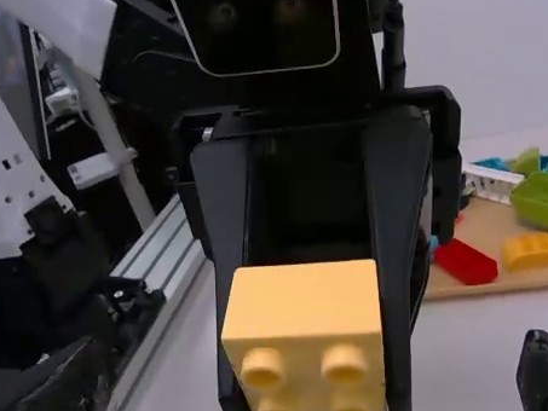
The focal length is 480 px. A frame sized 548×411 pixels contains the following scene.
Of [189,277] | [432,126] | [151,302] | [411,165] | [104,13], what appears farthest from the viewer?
[189,277]

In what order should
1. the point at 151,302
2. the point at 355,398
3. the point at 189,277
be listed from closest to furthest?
the point at 355,398, the point at 151,302, the point at 189,277

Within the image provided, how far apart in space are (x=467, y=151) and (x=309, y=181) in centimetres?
66.1

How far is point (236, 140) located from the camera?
0.151 meters

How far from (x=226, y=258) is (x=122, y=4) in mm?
169

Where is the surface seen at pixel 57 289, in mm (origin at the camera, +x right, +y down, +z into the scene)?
(-177, 68, 406)

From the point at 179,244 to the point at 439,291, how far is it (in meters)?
0.366

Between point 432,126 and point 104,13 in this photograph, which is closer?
point 432,126

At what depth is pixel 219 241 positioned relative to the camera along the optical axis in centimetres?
12.9

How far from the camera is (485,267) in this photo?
1.524 feet

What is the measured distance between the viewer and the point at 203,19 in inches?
5.04

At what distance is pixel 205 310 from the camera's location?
588 millimetres

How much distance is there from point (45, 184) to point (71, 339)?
141 mm

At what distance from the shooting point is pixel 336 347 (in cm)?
9.3

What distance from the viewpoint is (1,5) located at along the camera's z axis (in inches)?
10.61

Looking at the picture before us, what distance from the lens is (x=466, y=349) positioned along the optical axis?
1.362 feet

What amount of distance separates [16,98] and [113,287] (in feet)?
1.546

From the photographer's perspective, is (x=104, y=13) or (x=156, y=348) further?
(x=156, y=348)

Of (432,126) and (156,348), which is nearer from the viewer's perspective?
(432,126)

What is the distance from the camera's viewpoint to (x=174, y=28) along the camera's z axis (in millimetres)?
231

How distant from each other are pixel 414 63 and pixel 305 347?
2.353 feet

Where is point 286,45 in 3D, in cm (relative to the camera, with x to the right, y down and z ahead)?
(0.4, -4.6, 13.4)

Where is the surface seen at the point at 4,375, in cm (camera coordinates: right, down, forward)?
(-33.5, 21.1, 62.5)
